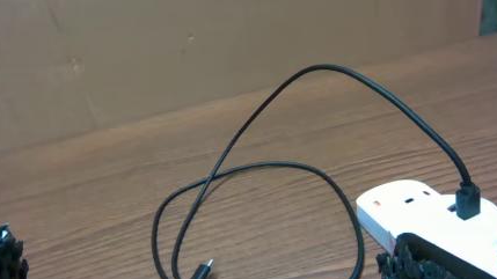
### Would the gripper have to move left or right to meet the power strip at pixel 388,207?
right

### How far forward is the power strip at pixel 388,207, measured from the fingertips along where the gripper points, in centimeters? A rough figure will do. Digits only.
17

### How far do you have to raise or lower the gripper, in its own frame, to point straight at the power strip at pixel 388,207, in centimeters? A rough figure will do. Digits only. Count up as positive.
-13

